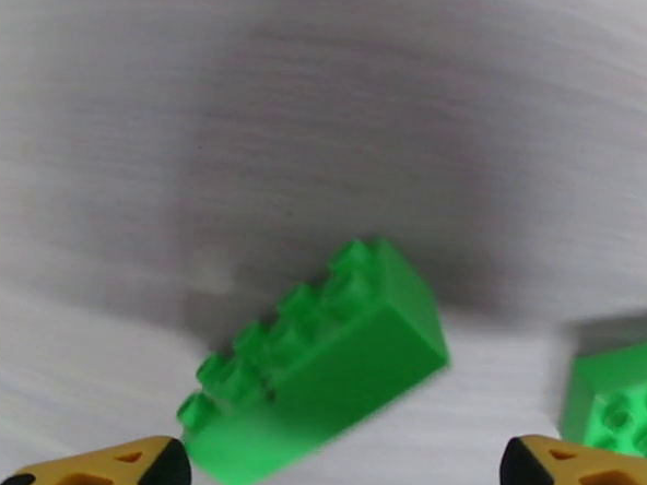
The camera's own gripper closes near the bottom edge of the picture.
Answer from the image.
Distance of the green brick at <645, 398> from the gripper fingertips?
8.4 centimeters
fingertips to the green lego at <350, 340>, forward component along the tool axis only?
0.6 centimeters
